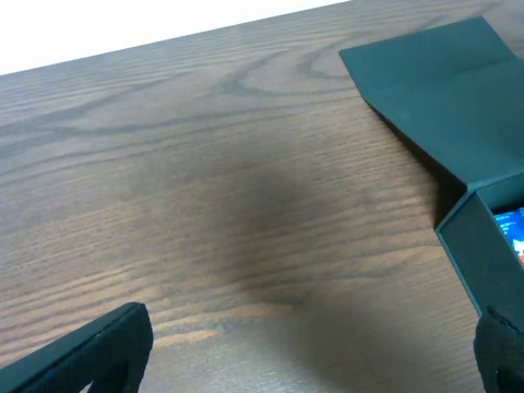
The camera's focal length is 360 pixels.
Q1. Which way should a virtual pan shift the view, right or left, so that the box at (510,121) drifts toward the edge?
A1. left

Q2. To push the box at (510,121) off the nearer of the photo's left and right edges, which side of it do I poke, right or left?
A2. left

